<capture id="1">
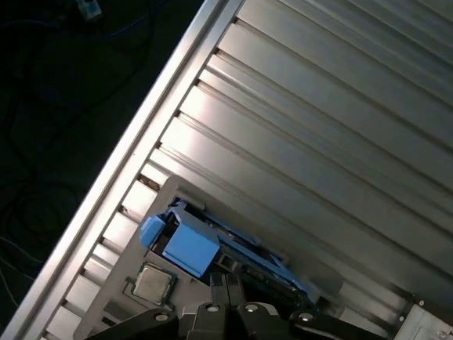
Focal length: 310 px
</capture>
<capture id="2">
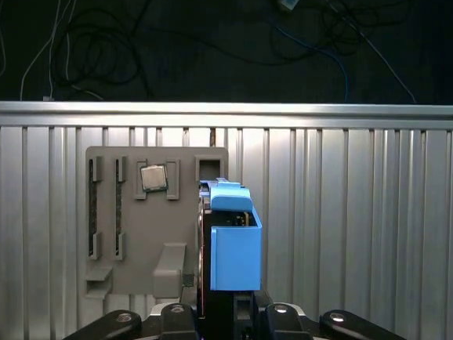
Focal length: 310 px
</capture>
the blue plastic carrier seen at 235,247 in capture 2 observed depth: 11.4cm
